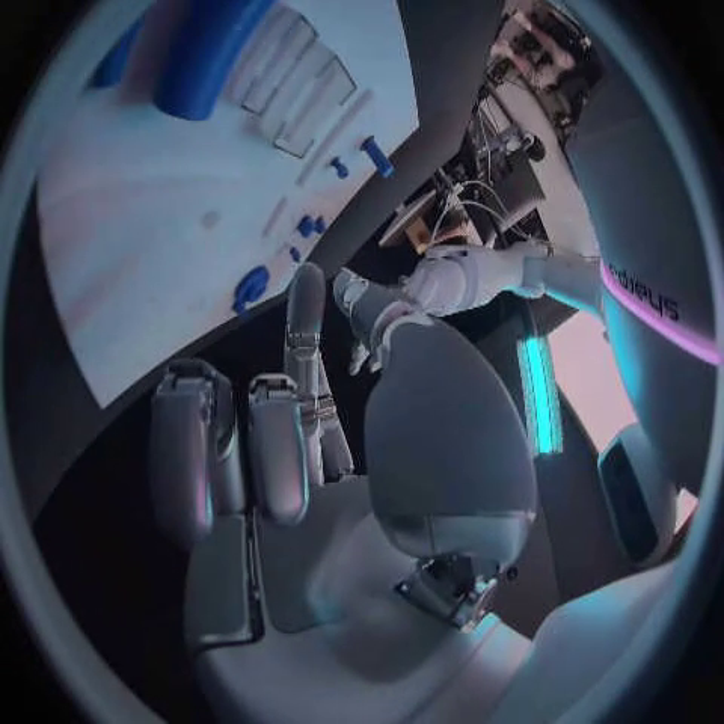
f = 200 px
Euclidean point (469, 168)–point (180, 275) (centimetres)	85.6
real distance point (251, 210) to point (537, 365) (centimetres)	92.9
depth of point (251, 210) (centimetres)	16.2
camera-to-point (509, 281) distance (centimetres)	37.7
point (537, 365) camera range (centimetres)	60.5
